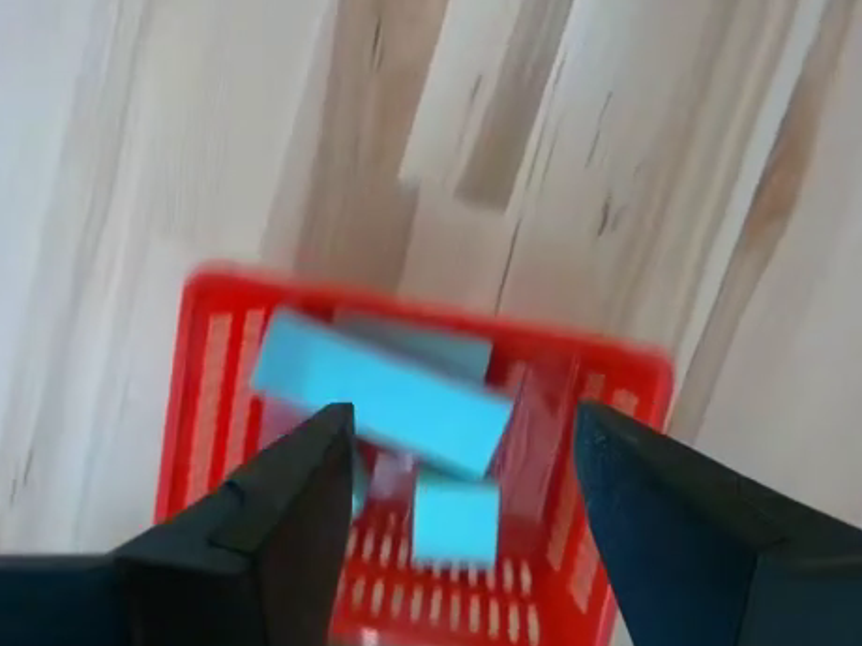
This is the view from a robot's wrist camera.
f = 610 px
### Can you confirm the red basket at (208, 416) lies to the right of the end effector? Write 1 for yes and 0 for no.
0

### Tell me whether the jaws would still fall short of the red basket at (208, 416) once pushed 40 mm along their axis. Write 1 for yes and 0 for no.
1

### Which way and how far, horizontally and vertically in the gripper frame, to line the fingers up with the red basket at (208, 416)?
left by 82 mm and down by 45 mm

